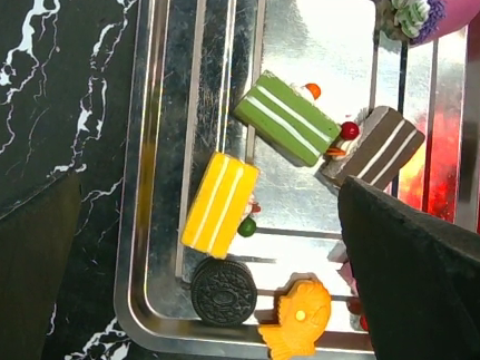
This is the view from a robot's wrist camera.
With the gripper opened to 7.5 cm, will the yellow block fit between the fingers? (yes/no) Yes.
In the real world, how long is the yellow block, in centimetres? Leave out the unit. 6.4
